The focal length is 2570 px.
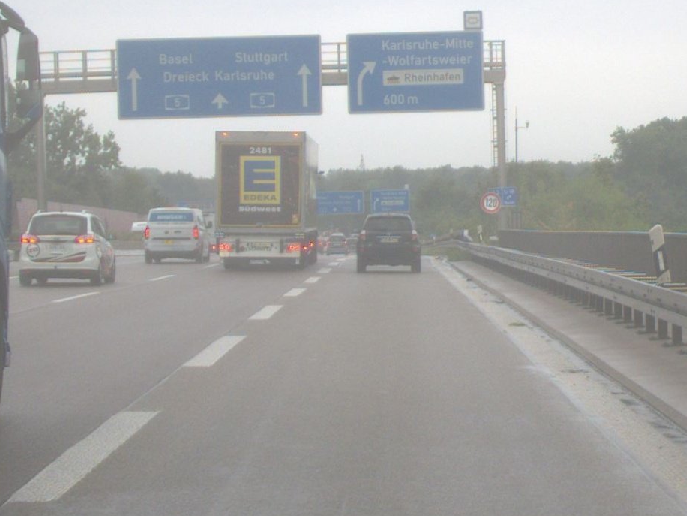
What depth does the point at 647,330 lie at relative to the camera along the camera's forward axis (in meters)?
27.3

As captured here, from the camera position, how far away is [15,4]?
708 inches

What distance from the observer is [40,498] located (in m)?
12.9

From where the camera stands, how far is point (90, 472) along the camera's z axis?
14037 millimetres

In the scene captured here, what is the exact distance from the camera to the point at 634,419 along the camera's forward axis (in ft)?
56.9
